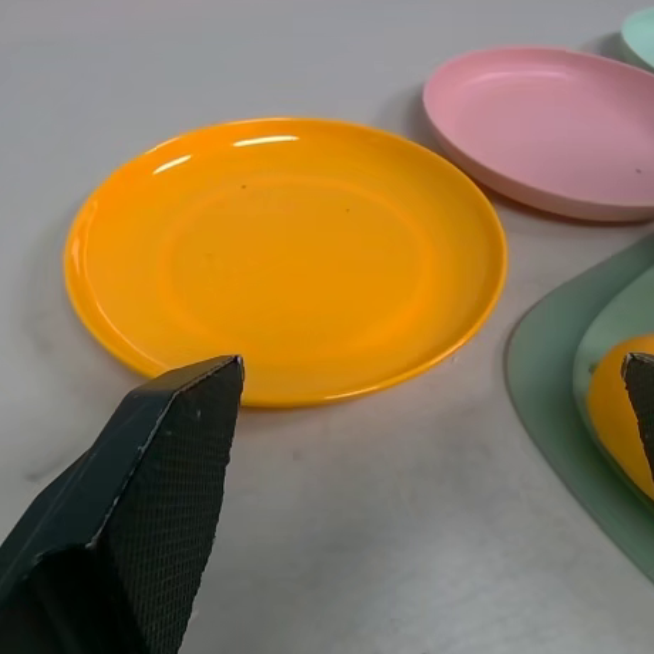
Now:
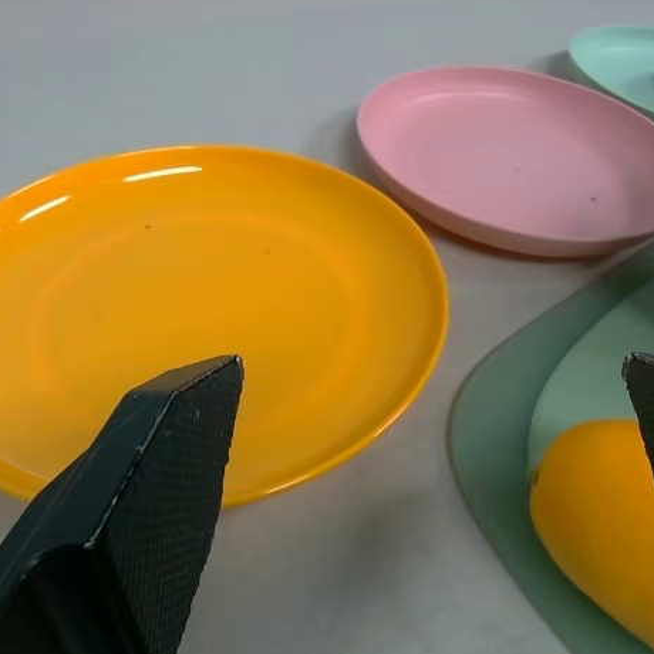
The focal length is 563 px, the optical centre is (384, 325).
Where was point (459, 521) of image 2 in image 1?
[513, 428]
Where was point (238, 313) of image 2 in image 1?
[326, 259]
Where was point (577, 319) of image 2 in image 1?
[619, 275]
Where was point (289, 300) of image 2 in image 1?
[368, 250]
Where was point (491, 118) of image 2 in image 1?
[545, 96]
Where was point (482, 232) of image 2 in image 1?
[536, 197]
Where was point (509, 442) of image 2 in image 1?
[556, 371]
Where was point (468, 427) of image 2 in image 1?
[521, 357]
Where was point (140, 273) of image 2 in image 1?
[242, 224]
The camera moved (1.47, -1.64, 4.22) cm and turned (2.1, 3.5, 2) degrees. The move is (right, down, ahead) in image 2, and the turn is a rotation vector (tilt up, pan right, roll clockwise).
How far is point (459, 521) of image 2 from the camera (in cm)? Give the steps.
In image 1: (513, 428)
Lens distortion: small
Without the rotation = (513, 428) rotated by (-2.1, -3.5, -2) degrees = (482, 444)
Shift in y = 444 - 521 = -77 px
Pixels from centre = 444 - 325 = 119 px
Depth = (focal length * move down - pixels from centre * move ahead) / shift = (563 * (-1.64) - 119 * 4.22) / (-77) = (-923.32 - 502.18) / (-77) = -1425.5 / (-77) = 18.5 cm
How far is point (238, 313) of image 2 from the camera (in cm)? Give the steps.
In image 1: (326, 259)
Lens distortion: small
Without the rotation = (326, 259) rotated by (-2.1, -3.5, -2) degrees = (289, 282)
Shift in x = 289 - 238 = 51 px
Pixels from centre = 289 - 384 = -95 px
Depth = (focal length * move right - pixels from centre * move ahead) / shift = (563 * 1.47 - (-95) * 4.22) / 51 = (827.61 - (-400.9)) / 51 = 1228.51 / 51 = 24.1 cm
